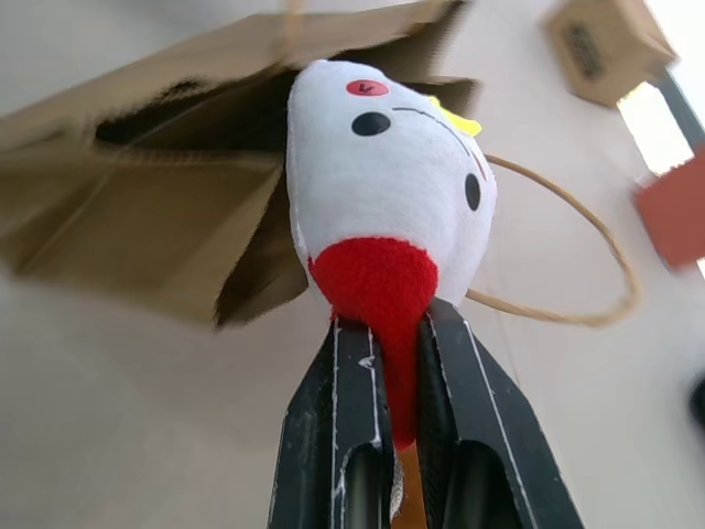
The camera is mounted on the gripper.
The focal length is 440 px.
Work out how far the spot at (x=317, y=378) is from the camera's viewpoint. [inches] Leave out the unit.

3

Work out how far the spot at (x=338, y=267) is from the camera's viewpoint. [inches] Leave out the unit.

3

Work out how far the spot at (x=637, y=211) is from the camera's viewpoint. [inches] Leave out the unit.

20

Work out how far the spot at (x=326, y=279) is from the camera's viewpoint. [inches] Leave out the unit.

3

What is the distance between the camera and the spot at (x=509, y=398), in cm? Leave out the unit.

6

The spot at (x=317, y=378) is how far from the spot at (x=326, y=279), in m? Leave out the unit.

0.02

